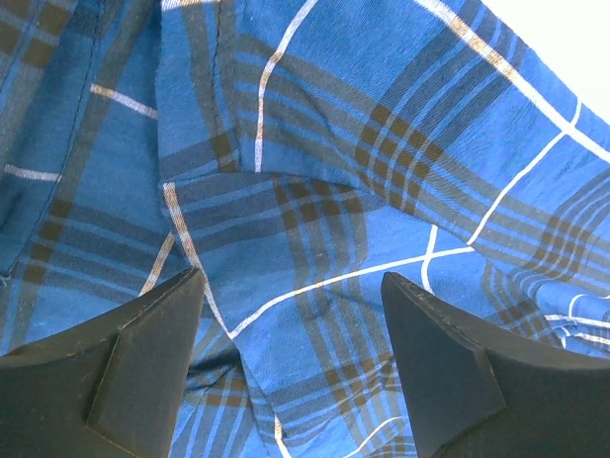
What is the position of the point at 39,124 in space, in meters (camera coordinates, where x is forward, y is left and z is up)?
(0.112, 0.079, 0.031)

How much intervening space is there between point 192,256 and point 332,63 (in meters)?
0.085

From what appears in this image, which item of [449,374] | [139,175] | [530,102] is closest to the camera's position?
[449,374]

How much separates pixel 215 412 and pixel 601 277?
0.240m

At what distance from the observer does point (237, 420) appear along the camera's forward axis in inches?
7.87

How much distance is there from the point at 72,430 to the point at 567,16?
21.5 centimetres

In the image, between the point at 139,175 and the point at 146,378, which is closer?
the point at 146,378

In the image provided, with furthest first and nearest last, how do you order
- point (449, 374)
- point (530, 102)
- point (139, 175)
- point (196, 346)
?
point (196, 346), point (530, 102), point (139, 175), point (449, 374)

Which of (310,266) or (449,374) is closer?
(449,374)

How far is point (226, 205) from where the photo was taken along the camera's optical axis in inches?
5.56

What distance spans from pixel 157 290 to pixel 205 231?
31 millimetres

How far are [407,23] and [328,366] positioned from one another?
14.9cm

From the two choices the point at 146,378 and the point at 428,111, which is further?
the point at 428,111

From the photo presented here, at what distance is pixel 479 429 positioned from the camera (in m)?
0.072

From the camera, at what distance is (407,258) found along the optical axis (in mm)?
187

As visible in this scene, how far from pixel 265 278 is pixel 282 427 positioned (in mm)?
92

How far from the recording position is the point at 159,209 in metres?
0.142

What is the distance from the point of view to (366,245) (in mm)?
167

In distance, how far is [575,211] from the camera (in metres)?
0.213

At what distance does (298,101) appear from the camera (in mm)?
141

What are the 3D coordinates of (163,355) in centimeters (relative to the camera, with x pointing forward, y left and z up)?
(10.6, 3.9, -3.5)

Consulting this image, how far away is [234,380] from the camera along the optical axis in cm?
19.7

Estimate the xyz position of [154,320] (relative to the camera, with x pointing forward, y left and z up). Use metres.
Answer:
(0.099, 0.039, -0.024)
